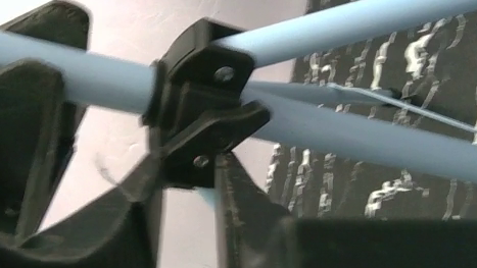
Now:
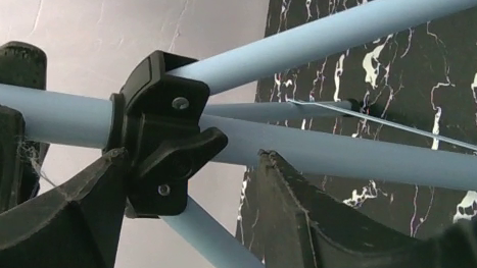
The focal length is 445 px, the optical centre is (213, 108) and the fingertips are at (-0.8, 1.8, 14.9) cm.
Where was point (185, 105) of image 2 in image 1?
[230, 76]
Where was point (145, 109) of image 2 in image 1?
[188, 77]
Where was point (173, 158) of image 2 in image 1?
[214, 129]
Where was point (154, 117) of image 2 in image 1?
[197, 86]
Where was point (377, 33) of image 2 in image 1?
[432, 15]
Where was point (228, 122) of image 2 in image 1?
[268, 98]
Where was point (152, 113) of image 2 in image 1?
[195, 82]
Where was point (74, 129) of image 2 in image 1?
[113, 93]
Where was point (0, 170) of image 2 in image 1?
[38, 128]
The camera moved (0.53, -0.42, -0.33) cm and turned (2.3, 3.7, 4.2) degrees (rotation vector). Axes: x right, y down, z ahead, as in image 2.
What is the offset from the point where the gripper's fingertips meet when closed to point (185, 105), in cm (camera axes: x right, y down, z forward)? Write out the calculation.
In image 1: (230, 76)
Lens distortion: small
Corrected for the turn = (230, 76) rotated by (-2.3, -3.7, -4.2) degrees = (200, 94)
Parallax in x = 200 - 185 = 15 px
Pixels from centre = 200 - 213 = -13 px
Depth = (focal length * move right - pixels from centre * move ahead) / parallax = (445 * 0.53 - (-13) * (-0.33)) / 15 = (235.85 - 4.29) / 15 = 231.56 / 15 = 15.4 cm
Right of the camera = (x - centre x) * depth / focal length = (185 - 213) * 15.4 / 445 = -1.0 cm
Down from the camera = (y - centre y) * depth / focal length = (105 - 108) * 15.4 / 445 = -0.1 cm
From the fingertips = (right, down, depth) - fingertips = (-1.0, -0.1, 15.4) - (-0.8, 1.8, 14.9) = (-0.2, -1.9, 0.5) cm
Between the fingers? no
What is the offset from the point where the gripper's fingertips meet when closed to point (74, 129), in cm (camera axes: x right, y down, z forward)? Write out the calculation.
In image 1: (113, 93)
Lens distortion: small, but the shift is too small to rely on once the turn is undone
Depth by eye ~ 14.9 cm
Right of the camera = (x - centre x) * depth / focal length = (74 - 213) * 14.9 / 445 = -4.7 cm
Down from the camera = (y - centre y) * depth / focal length = (129 - 108) * 14.9 / 445 = 0.7 cm
From the fingertips = (right, down, depth) - fingertips = (-4.7, 0.7, 14.9) - (-0.8, 1.8, 14.9) = (-3.9, -1.1, 0.0) cm
Between the fingers? maybe
